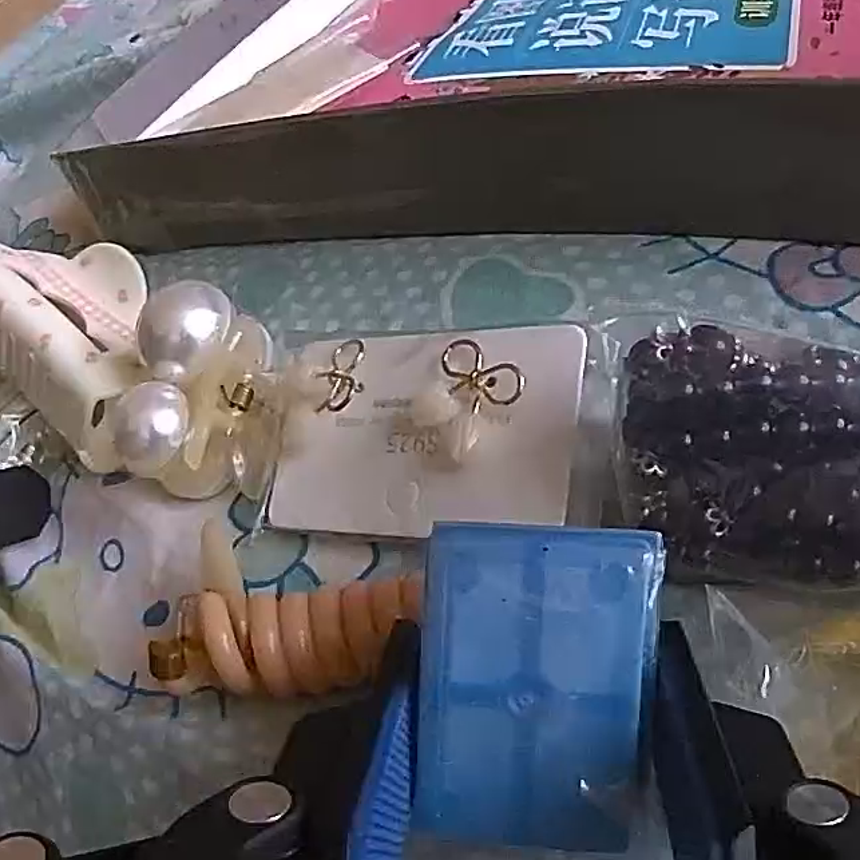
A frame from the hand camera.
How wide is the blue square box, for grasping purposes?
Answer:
2.8 cm
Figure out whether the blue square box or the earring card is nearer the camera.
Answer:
the blue square box
